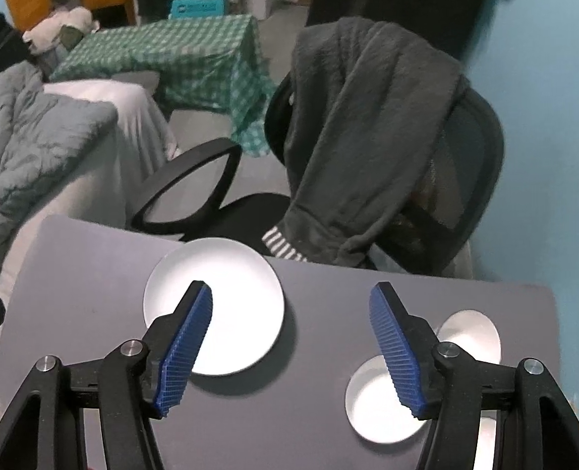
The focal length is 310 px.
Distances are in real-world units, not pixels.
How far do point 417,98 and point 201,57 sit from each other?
1193mm

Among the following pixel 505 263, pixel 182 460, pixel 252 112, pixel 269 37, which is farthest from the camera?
pixel 269 37

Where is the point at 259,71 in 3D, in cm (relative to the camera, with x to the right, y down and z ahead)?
(-16.0, -87.2, 149.6)

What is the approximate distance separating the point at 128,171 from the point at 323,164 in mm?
794

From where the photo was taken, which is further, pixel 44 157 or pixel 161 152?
pixel 161 152

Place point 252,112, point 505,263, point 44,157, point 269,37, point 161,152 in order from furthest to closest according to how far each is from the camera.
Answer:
point 269,37 > point 252,112 > point 161,152 > point 44,157 > point 505,263

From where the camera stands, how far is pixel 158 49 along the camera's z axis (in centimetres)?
120.6

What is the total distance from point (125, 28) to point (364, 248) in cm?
181.5

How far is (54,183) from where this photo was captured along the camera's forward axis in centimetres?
72.4

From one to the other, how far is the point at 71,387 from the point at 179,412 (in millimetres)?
336

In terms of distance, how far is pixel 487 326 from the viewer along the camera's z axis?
341mm

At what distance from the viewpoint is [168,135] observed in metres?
1.27

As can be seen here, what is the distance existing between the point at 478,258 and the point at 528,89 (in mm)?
446

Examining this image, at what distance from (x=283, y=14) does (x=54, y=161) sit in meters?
2.25

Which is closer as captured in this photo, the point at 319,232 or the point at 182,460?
the point at 182,460

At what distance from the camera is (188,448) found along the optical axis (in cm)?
31.1

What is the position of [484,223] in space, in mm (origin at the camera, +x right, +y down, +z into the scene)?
(505, -21, 692)

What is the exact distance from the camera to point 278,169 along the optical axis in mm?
1345

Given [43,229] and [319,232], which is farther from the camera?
[319,232]

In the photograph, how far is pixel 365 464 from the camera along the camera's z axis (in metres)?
0.31

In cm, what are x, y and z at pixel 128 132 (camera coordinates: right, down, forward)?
(-58.1, -35.8, 96.7)

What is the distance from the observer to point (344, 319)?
397mm

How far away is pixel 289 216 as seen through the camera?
685 mm
